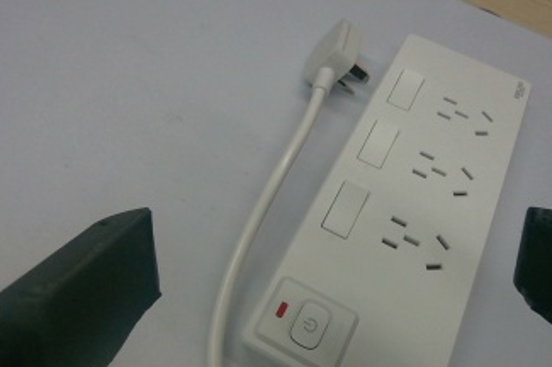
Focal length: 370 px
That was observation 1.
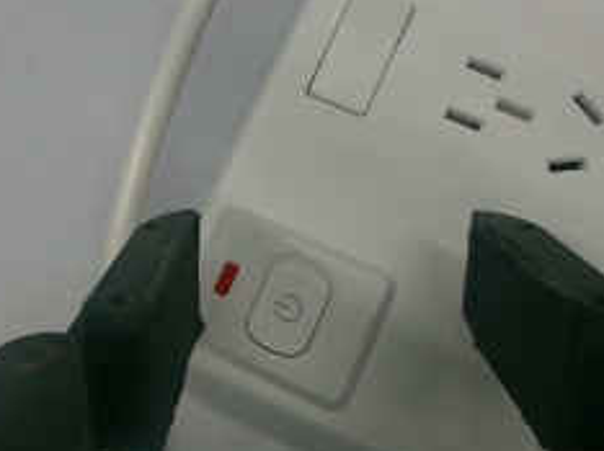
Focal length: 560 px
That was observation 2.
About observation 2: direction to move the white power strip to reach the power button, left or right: left
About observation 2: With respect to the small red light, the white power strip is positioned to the right in the frame.
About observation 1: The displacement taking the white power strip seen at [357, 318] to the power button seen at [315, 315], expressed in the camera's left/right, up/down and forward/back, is 2 cm to the left, 0 cm up and 0 cm back.
